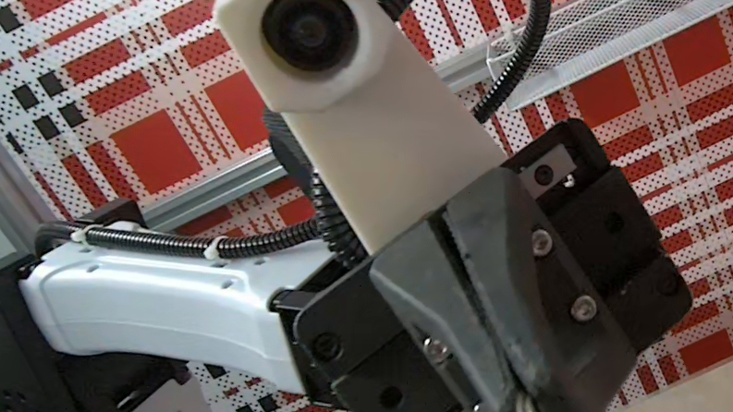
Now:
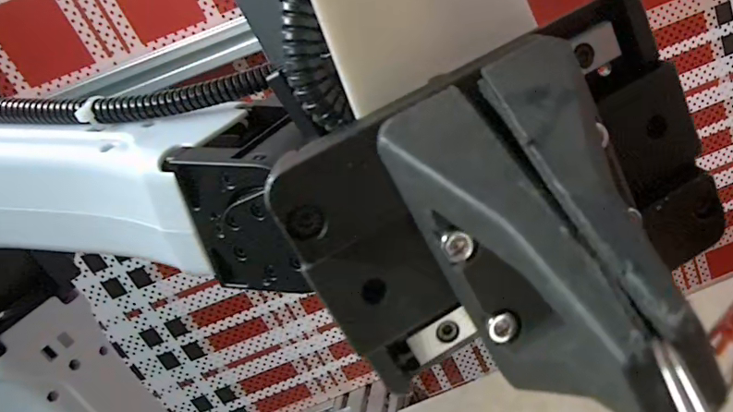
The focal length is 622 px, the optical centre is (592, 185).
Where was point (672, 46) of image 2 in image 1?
[710, 115]
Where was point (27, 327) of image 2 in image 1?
[150, 406]
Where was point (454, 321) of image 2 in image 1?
moved
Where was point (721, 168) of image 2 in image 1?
out of view
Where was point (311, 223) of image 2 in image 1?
moved
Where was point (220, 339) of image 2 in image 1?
out of view
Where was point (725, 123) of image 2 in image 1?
out of view
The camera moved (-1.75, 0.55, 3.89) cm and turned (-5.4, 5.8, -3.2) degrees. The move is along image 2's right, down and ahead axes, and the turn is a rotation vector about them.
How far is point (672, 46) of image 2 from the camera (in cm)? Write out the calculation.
Same point in image 1: (710, 115)
Lens distortion: small, but non-square pixels can throw off triangulation
Estimated depth: about 70.1 cm
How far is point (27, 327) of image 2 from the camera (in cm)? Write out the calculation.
Same point in image 1: (150, 406)
Lens distortion: small, but non-square pixels can throw off triangulation
Estimated depth: about 34.4 cm
